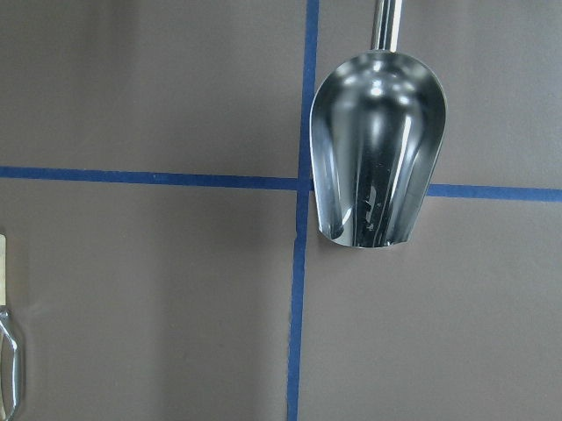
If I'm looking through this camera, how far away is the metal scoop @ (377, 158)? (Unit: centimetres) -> Maybe 29.9 cm.
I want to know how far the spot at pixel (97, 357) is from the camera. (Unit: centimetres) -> 35.3 cm or so.
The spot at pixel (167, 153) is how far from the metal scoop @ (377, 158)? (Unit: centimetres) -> Somewhere around 17.5 cm.
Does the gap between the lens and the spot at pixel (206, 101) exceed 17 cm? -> Yep.
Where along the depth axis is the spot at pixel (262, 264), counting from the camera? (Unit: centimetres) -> Roughly 34.2 cm.
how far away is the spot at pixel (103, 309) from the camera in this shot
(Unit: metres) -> Roughly 0.352 m.
